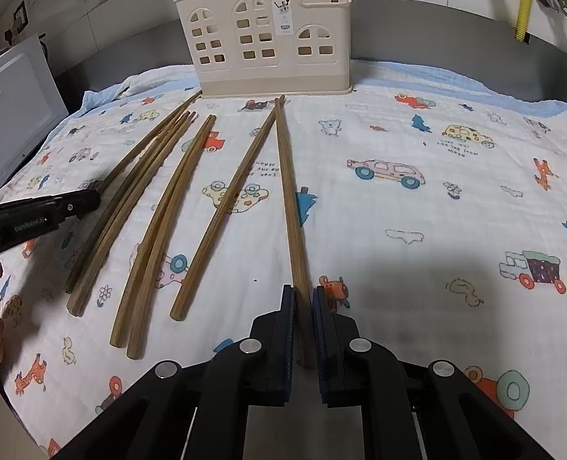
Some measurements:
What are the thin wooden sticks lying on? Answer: A cloth printed with cartoons
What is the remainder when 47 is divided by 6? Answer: The remainder is 5, because 6 times 7 is 42.
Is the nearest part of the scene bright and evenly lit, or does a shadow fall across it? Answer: A shadow falls across it
How far does the spot at (x=417, y=225) lie from the point of view of this shot? Answer: 14.8 cm
What distance is the spot at (x=94, y=262) from the camera at? Answer: 16.2 cm
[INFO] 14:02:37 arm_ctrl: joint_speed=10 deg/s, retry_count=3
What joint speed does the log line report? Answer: 10 deg/s
What is the depth value of the spot at (x=274, y=45)? Answer: 24.0 cm
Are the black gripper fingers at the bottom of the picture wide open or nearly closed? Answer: The gripper fingers are nearly closed, with a stick between them.
